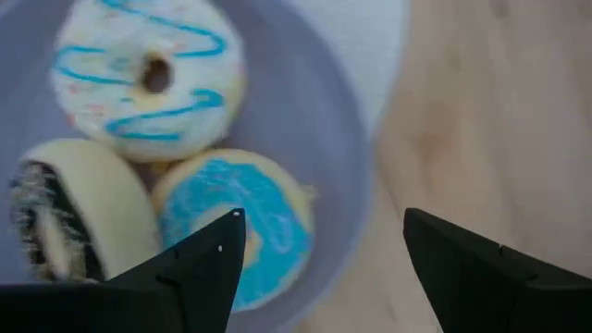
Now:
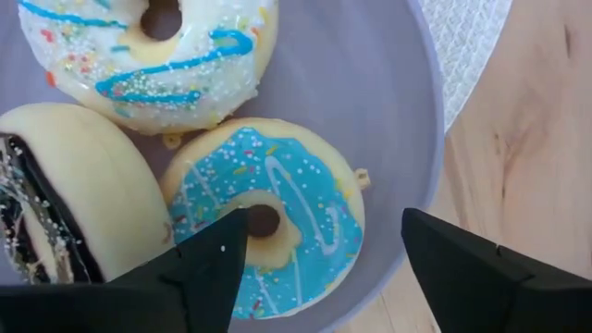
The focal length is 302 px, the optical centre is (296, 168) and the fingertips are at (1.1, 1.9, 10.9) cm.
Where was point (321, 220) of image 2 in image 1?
[275, 227]
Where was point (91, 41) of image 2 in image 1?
[103, 94]
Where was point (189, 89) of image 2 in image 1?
[174, 130]
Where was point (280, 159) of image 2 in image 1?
[242, 180]
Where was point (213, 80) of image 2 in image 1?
[193, 124]
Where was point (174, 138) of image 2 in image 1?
[161, 165]
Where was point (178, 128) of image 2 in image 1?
[164, 158]
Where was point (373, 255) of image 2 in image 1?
[324, 254]
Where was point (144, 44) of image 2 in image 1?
[144, 96]
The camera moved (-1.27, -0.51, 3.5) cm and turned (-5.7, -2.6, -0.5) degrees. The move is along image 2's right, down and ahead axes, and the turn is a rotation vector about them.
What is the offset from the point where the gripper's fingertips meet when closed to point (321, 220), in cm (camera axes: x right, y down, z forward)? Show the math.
Same point in image 1: (275, 227)
Lens distortion: small
Without the rotation = (275, 227) rotated by (5.7, 2.6, 0.5) degrees = (289, 196)
Shift in x = 289 - 321 = -32 px
Pixels from centre = 289 - 296 = -7 px
Depth = (focal length * move right - pixels from centre * move ahead) / shift = (302 * (-1.27) - (-7) * 3.5) / (-32) = (-383.54 - (-24.5)) / (-32) = -359.04 / (-32) = 11.2 cm
Right of the camera = (x - centre x) * depth / focal length = (321 - 296) * 11.2 / 302 = 0.9 cm
Down from the camera = (y - centre y) * depth / focal length = (220 - 168) * 11.2 / 302 = 1.9 cm
Offset = (right, down, depth) - fingertips = (0.9, 1.9, 11.2) - (1.1, 1.9, 10.9) = (-0.2, 0.0, 0.3) cm
Between the fingers? yes
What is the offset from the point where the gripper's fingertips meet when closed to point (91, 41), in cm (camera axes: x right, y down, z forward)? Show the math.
Same point in image 1: (103, 94)
Lens distortion: small
Without the rotation = (103, 94) rotated by (5.7, 2.6, 0.5) degrees = (117, 62)
Shift in x = 117 - 91 = 26 px
Pixels from centre = 117 - 296 = -179 px
Depth = (focal length * move right - pixels from centre * move ahead) / shift = (302 * (-1.27) - (-179) * 3.5) / 26 = (-383.54 - (-626.5)) / 26 = 242.96 / 26 = 9.3 cm
Right of the camera = (x - centre x) * depth / focal length = (91 - 296) * 9.3 / 302 = -6.3 cm
Down from the camera = (y - centre y) * depth / focal length = (41 - 168) * 9.3 / 302 = -3.9 cm
Offset = (right, down, depth) - fingertips = (-6.3, -3.9, 9.3) - (1.1, 1.9, 10.9) = (-7.4, -5.8, -1.6) cm
Between the fingers? no
